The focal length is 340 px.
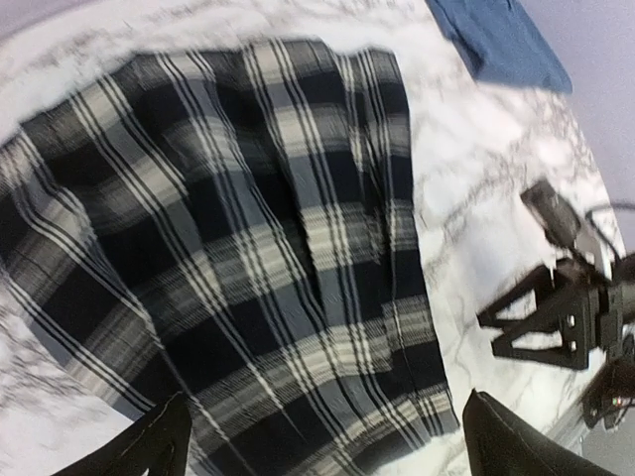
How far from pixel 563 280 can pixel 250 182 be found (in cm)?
24.8

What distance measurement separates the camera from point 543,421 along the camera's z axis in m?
0.323

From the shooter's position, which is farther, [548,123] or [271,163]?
[548,123]

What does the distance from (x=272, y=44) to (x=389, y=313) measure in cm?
25.4

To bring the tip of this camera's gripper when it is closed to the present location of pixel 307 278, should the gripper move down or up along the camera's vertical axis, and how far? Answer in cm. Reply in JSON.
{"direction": "up", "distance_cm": 3.1}

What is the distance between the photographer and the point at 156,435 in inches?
2.83

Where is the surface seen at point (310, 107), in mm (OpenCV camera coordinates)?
(-11, -107, 246)

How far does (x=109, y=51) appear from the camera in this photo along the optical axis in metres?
0.258

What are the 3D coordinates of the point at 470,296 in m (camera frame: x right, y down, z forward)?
(0.150, 0.052, 0.318)

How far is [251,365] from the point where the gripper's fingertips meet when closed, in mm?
132

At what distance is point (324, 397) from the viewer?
22.5 cm

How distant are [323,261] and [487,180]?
9.65 inches

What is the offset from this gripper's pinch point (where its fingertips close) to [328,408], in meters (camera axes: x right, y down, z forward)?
(0.003, 0.066, 0.132)

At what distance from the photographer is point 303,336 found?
0.221 meters

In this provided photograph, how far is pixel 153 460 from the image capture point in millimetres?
71

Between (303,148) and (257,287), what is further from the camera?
(303,148)

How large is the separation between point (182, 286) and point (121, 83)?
0.160 m

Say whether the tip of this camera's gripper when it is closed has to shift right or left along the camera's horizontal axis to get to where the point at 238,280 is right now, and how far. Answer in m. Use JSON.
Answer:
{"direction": "left", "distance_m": 0.055}

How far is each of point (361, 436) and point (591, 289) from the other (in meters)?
0.201

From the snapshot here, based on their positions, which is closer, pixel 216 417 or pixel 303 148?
pixel 216 417

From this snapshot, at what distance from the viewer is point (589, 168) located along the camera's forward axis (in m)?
0.439

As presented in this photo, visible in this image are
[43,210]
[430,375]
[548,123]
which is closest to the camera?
[43,210]

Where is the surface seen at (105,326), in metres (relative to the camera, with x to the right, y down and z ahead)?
(-0.148, 0.056, 0.190)

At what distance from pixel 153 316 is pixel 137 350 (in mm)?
27

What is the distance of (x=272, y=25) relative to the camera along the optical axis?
0.313 m

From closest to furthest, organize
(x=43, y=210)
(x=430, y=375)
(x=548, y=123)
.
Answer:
(x=43, y=210) → (x=430, y=375) → (x=548, y=123)

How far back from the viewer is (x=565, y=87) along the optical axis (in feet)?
1.415
